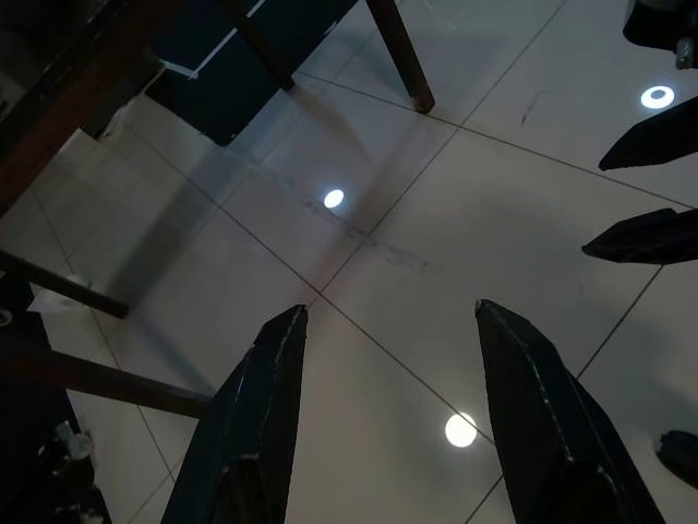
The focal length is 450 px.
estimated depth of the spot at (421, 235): 1034 millimetres.
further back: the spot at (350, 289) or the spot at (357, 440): The spot at (350, 289).
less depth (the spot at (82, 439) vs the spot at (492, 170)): The spot at (492, 170).
